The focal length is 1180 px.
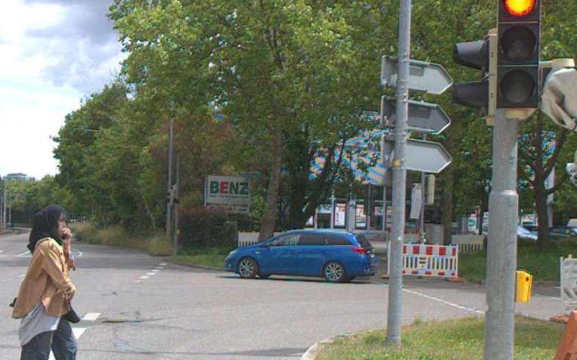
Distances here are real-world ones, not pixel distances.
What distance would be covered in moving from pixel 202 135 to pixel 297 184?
6.33 m

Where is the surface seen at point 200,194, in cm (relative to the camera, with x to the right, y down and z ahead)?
(-415, 68, 5568)

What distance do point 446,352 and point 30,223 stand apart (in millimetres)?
5483

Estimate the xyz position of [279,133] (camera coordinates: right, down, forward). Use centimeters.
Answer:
(-39, -175, 4713)

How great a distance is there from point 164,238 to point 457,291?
31.4 meters

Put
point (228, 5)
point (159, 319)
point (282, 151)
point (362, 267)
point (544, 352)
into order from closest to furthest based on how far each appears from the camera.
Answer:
point (544, 352), point (159, 319), point (362, 267), point (228, 5), point (282, 151)

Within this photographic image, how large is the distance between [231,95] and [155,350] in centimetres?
3742

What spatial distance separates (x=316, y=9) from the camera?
4798 centimetres

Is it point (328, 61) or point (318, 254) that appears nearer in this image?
point (318, 254)

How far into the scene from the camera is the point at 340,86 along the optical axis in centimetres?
4373

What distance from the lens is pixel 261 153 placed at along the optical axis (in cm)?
5338

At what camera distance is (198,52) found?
4367cm

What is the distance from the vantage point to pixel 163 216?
202 ft

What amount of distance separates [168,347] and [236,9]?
28.8 metres

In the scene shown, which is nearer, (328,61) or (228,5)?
(328,61)

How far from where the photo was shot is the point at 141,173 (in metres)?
64.4

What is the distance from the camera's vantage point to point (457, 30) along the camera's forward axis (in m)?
47.6

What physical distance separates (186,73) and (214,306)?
21.7m

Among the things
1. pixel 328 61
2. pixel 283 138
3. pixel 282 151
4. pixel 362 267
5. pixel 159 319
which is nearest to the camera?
pixel 159 319

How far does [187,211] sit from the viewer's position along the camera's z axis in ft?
176

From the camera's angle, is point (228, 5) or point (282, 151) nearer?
point (228, 5)

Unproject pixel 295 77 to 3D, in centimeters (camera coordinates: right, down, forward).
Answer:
(23, -345, 4216)

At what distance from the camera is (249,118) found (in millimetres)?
47151
